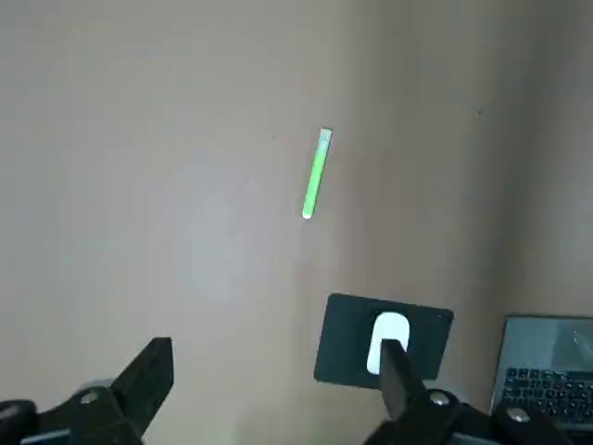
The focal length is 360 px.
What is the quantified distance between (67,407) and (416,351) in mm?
589

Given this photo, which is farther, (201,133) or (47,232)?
(47,232)

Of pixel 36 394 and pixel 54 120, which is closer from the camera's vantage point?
pixel 54 120

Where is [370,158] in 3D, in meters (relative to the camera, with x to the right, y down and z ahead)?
(0.107, -0.103, 0.534)

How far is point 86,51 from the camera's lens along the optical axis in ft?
1.661

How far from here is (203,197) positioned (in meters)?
0.549

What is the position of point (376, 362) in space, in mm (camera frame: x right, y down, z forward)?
(130, 225, 595)

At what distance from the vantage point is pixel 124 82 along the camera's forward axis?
0.515 meters

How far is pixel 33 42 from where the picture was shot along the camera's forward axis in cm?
50.4

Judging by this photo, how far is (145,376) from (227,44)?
0.495m

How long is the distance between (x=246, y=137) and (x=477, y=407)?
0.597m

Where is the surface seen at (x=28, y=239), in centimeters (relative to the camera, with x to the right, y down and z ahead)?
(-42.8, 1.9, 56.5)

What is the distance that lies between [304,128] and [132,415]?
468mm

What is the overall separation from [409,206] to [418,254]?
0.259 feet

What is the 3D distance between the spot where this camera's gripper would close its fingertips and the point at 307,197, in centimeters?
39.9

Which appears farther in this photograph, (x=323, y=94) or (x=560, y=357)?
(x=560, y=357)

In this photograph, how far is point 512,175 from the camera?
53.7 centimetres

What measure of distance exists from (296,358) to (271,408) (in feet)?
0.354

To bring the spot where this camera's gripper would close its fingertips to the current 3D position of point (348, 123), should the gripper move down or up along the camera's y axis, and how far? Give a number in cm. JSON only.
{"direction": "up", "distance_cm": 20.2}

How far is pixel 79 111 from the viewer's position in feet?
1.718

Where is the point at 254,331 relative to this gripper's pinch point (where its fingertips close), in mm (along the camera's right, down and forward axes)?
(-64, 121, 439)

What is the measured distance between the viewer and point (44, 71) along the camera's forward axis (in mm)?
513

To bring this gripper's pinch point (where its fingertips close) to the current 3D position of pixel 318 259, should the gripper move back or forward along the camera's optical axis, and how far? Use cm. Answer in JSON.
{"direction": "forward", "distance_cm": 41.2}

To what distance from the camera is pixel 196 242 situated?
564mm

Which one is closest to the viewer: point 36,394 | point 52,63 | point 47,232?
point 52,63

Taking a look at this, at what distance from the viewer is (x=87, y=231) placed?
562 mm

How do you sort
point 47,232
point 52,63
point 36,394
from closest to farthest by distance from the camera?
point 52,63
point 47,232
point 36,394
